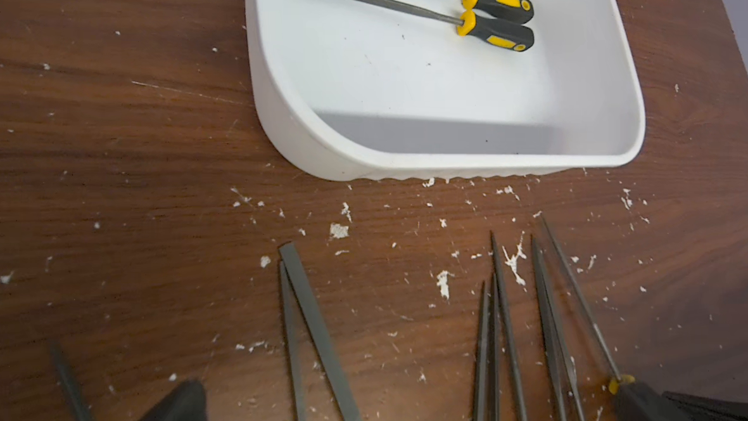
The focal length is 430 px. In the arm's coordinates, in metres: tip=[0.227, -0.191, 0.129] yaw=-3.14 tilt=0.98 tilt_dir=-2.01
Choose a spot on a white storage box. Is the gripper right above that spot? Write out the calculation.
White storage box: at (381, 96)
Spot straight below the gripper: (264, 362)
Offset right in the picture ≈ 0.050 m
Offset up in the picture ≈ 0.132 m
Picture right, in the arm's axes = (cos(yaw), sin(yaw)) = (cos(-3.14), sin(-3.14)) = (-1.000, -0.002)
Picture up, in the arm's axes = (-sin(yaw), cos(yaw)) = (0.002, -1.000)
Move = offset right * picture right + offset up * picture up = 0.050 * (-1.000, -0.002) + 0.132 * (0.002, -1.000) = (-0.050, -0.132) m
Target = tip + move = (0.227, -0.191) + (-0.050, -0.132) = (0.177, -0.323) m
Distance to move = sqrt((-0.050)^2 + (-0.132)^2) = 0.141 m
Lined up (within 0.02 m)? 0.141 >= 0.02, so no
